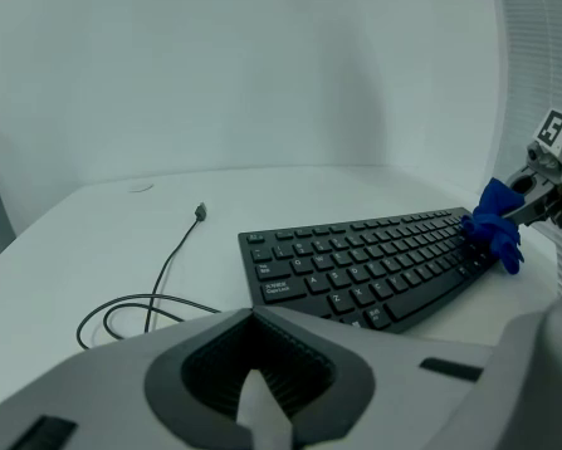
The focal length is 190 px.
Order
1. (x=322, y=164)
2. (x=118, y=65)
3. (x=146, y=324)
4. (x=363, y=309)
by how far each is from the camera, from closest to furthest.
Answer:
1. (x=146, y=324)
2. (x=363, y=309)
3. (x=118, y=65)
4. (x=322, y=164)

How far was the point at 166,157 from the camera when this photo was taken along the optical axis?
39.1 cm

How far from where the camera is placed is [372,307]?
135 millimetres

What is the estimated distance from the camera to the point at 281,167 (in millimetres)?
478

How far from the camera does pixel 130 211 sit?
0.24m

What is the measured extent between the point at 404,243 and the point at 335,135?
1.374ft

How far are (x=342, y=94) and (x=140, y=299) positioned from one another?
61.5 cm

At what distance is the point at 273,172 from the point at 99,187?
16.61 inches

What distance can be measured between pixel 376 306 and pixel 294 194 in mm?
242

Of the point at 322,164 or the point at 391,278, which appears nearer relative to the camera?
the point at 391,278

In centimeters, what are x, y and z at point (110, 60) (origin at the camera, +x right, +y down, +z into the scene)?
(-36.3, -36.4, 22.7)

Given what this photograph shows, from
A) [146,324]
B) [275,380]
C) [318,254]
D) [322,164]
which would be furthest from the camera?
[322,164]

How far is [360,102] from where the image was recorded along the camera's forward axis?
48.4 centimetres

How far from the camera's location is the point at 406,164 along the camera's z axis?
0.65 metres

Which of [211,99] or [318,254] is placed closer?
[318,254]

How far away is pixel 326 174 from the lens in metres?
0.46

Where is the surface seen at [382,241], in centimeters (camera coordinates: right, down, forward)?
(11.1, 1.9, 19.8)

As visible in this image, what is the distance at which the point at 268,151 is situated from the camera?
473mm

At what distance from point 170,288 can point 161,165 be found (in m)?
0.38

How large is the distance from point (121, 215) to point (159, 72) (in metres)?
0.33

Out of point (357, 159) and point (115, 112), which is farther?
point (357, 159)

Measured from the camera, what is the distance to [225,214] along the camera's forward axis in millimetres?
261

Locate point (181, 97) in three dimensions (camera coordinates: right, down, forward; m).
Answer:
(-0.217, -0.291, 0.338)
